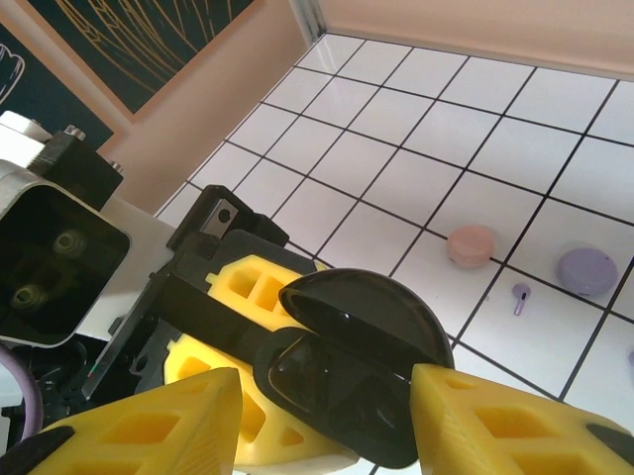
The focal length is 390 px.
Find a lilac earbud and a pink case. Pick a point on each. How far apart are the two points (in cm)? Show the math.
Lilac earbud: at (520, 295), depth: about 39.7 cm
Pink case: at (471, 244), depth: about 42.9 cm
Difference in the image plane: about 6.4 cm
Depth difference = 42.9 - 39.7 = 3.2 cm
Total distance = sqrt(difference in the image plane^2 + depth difference^2) = sqrt(6.4^2 + 3.2^2) = 7.2 cm
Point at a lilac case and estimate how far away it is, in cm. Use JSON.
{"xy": [586, 272], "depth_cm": 37.7}
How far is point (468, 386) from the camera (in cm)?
7.7
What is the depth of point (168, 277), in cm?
14.0
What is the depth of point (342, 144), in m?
0.595
